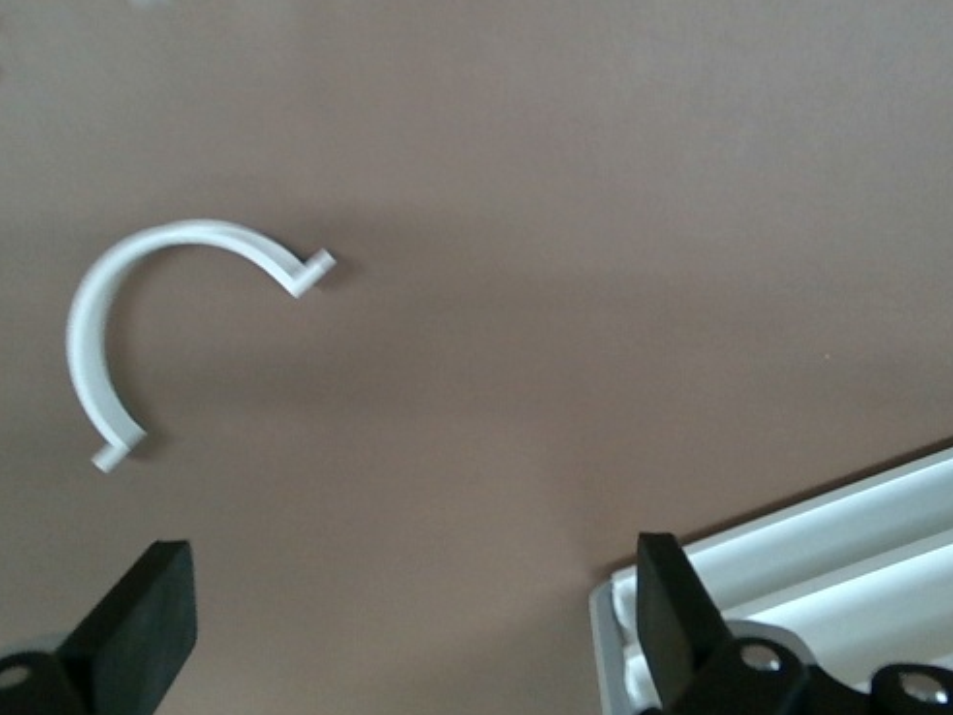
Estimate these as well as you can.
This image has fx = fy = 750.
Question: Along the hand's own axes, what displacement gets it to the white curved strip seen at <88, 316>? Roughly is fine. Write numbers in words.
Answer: Nine inches to the left, zero inches up and eleven inches forward.

